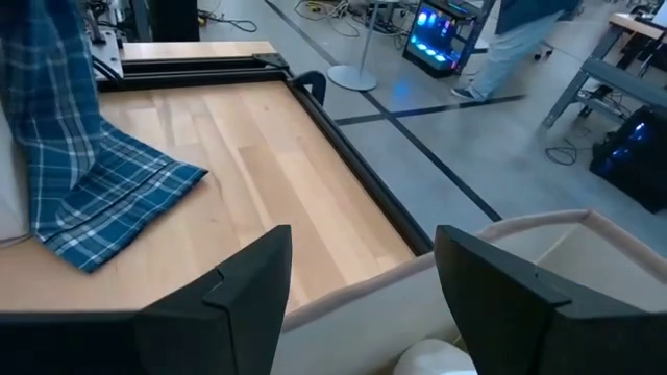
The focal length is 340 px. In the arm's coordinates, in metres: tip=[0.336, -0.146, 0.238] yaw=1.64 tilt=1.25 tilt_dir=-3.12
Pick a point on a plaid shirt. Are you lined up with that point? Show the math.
Plaid shirt: at (107, 182)
Spot straight below the gripper: (325, 355)
Offset right in the picture ≈ -0.255 m
Offset up in the picture ≈ 0.243 m
Picture right, in the arm's axes = (cos(yaw), sin(yaw)) = (cos(1.64), sin(1.64)) = (-0.069, 0.998)
Picture up, in the arm's axes = (-sin(yaw), cos(yaw)) = (-0.998, -0.069)
Move = offset right * picture right + offset up * picture up = -0.255 * (-0.069, 0.998) + 0.243 * (-0.998, -0.069) = (-0.225, -0.271) m
Goal = tip + move = (0.336, -0.146) + (-0.225, -0.271) = (0.111, -0.417) m
Length of the move = sqrt((-0.225)^2 + (-0.271)^2) = 0.352 m
Lined up (within 0.02 m)? 0.352 >= 0.02, so no
